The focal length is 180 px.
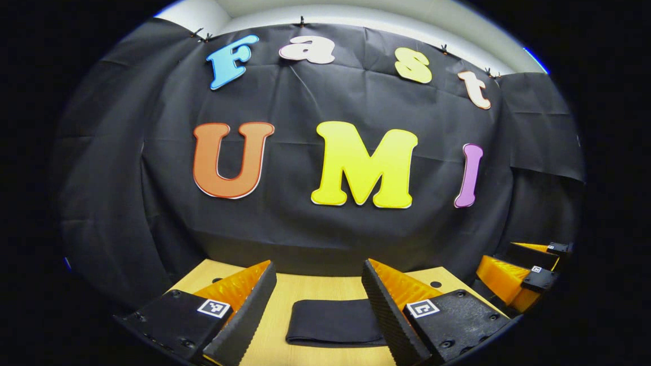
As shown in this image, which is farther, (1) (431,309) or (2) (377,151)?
(2) (377,151)

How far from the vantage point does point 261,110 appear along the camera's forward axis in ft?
1.84

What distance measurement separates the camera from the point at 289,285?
22.30 inches

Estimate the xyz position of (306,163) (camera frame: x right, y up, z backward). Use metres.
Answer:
(-0.060, 0.072, -0.570)

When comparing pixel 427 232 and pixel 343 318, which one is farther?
pixel 427 232

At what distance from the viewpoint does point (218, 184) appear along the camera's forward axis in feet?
1.83

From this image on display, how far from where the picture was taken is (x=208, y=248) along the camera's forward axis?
1.899 ft

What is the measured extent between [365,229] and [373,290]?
500mm

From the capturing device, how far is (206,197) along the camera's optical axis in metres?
0.56

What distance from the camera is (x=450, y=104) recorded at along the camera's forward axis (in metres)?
0.57

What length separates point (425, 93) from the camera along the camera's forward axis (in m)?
0.57

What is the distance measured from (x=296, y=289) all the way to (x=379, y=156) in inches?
23.96

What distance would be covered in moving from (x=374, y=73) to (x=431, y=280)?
39.37 inches

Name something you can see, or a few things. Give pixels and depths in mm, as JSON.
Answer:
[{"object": "dark jeans", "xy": [333, 322], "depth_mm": 377}]

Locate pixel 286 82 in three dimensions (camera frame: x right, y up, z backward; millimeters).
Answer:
(-142, 418, -558)

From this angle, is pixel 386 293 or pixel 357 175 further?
pixel 357 175

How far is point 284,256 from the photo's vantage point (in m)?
0.59

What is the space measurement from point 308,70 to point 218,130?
1.369ft
